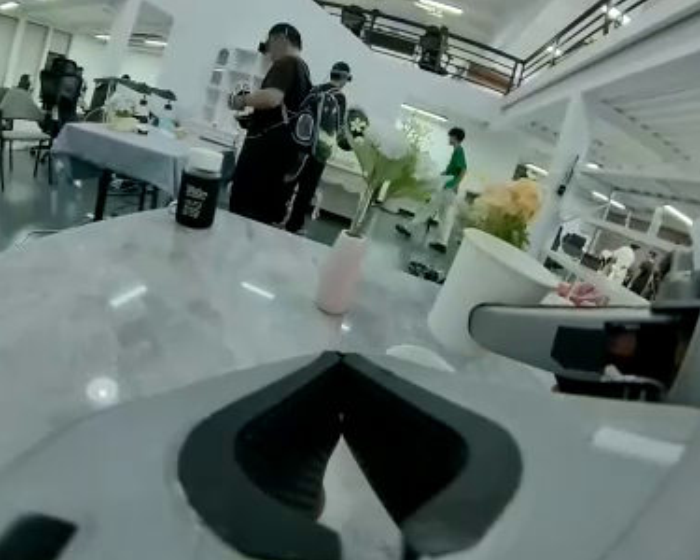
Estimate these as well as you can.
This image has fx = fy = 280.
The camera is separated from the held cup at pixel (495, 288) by 0.162 m.
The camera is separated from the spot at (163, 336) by 0.281 m.
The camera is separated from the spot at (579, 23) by 2.040 m.
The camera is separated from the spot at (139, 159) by 0.944 m.
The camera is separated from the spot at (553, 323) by 0.124 m.
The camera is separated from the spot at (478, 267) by 0.166 m.
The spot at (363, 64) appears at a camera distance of 2.907 m.
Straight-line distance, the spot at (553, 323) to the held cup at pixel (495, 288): 0.044 m.
